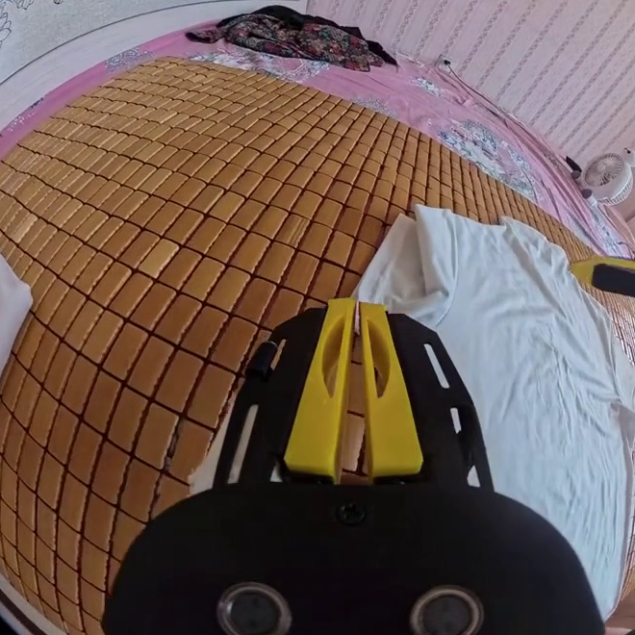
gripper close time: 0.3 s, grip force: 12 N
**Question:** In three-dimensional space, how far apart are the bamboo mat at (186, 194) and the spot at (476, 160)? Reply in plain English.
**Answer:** They're about 21.6 in apart.

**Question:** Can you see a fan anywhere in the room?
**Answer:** Yes, at the right.

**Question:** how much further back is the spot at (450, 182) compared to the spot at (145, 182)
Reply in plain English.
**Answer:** Around 4.9 in deeper.

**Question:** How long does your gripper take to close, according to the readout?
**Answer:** The gripper takes 0.3 s to close.

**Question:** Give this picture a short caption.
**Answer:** Yellow-jawed gripper above a tiled mat

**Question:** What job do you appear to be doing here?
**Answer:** I seem to be handling or folding a pale garment laid out on the bed.

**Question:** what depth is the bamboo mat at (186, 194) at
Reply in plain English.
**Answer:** It's 9.3 in away.

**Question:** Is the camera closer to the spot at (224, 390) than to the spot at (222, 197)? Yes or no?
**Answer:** yes

